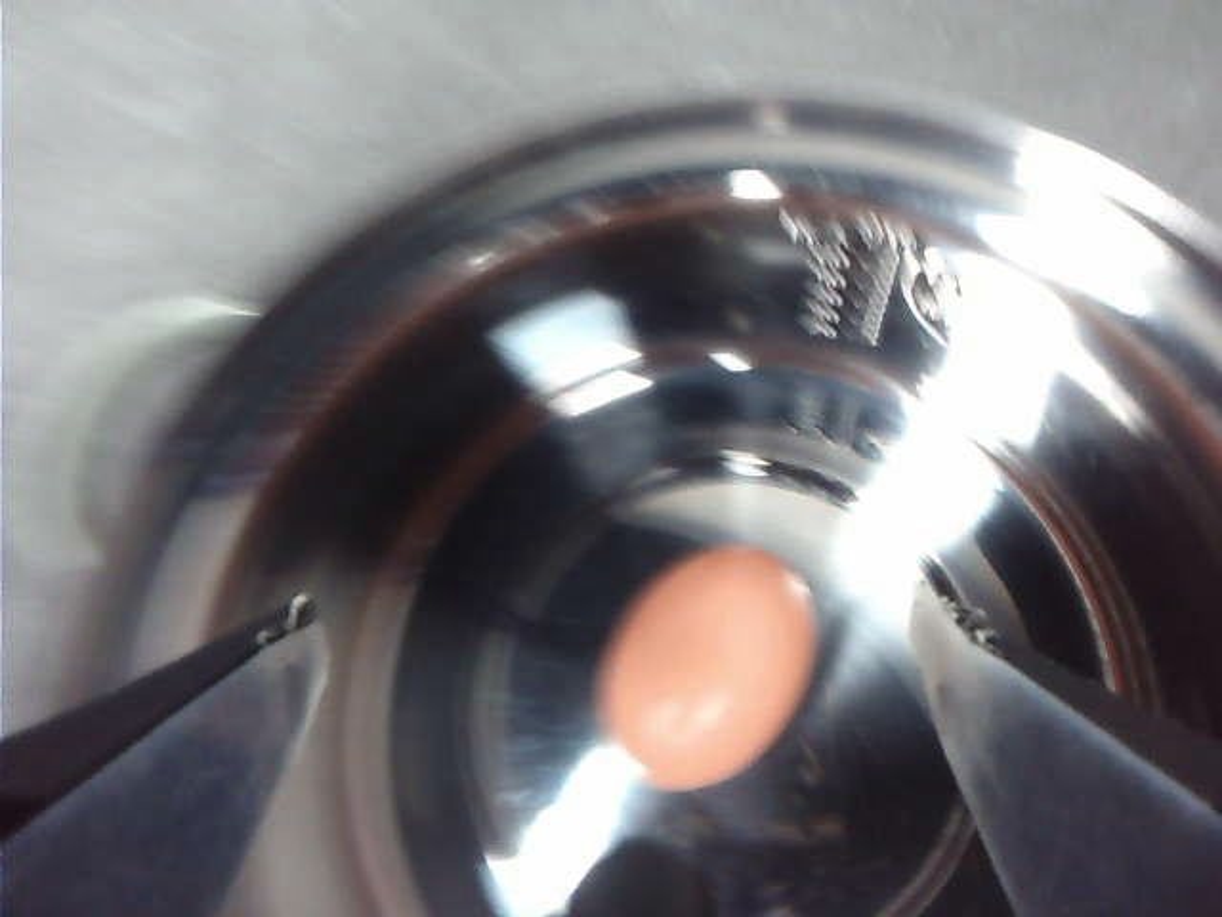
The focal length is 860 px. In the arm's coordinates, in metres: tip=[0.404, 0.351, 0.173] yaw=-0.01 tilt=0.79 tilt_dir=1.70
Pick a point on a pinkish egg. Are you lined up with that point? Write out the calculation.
Pinkish egg: at (707, 665)
Going straight down, the gripper lands at: (658, 682)
Offset right in the picture: about 0.011 m
Offset up in the picture: about 0.003 m
Picture right, in the arm's axes = (cos(yaw), sin(yaw)) = (cos(-0.01), sin(-0.01)) = (1.000, -0.010)
Picture up, in the arm's axes = (-sin(yaw), cos(yaw)) = (0.010, 1.000)
Move = offset right * picture right + offset up * picture up = 0.011 * (1.000, -0.010) + 0.003 * (0.010, 1.000) = (0.011, 0.003) m
Target = tip + move = (0.404, 0.351) + (0.011, 0.003) = (0.415, 0.354) m
Distance to move = sqrt(0.011^2 + 0.003^2) = 0.011 m
Lined up (within 0.02 m)? 0.011 < 0.02, so yes
